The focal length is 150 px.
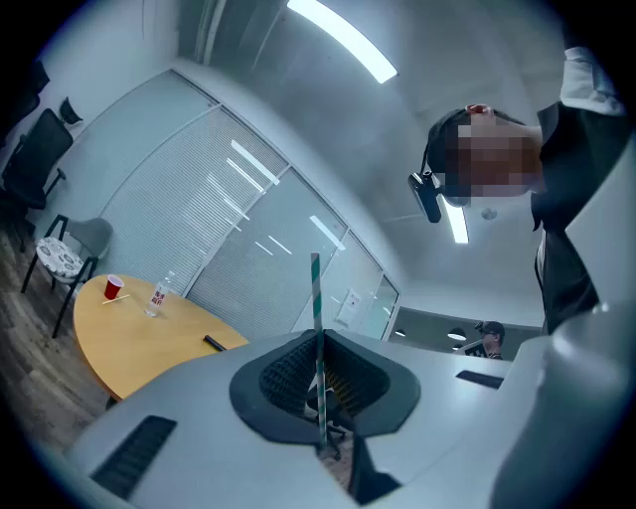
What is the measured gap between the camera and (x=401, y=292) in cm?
282.3

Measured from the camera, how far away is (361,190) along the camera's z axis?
2199 mm

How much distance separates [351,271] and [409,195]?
163.8 cm

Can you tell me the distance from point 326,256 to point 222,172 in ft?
4.672

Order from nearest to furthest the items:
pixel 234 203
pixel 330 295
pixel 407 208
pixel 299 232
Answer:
1. pixel 234 203
2. pixel 299 232
3. pixel 330 295
4. pixel 407 208

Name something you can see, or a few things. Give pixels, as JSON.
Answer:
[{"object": "straw", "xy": [316, 289]}, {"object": "table", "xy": [130, 342]}]

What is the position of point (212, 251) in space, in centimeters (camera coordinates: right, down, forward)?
(-88.2, -3.6, 112.6)

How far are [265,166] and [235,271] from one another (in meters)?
1.108

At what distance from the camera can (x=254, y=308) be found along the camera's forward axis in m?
1.325

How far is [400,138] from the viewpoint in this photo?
1.614m

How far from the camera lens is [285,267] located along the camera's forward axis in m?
1.514

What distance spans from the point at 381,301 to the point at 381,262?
711mm

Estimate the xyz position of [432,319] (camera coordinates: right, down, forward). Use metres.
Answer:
(3.009, 1.668, 3.144)

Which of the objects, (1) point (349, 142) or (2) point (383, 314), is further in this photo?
(2) point (383, 314)

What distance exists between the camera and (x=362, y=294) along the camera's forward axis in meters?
2.157

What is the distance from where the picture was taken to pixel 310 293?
1.668 metres

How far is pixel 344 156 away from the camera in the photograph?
6.652ft
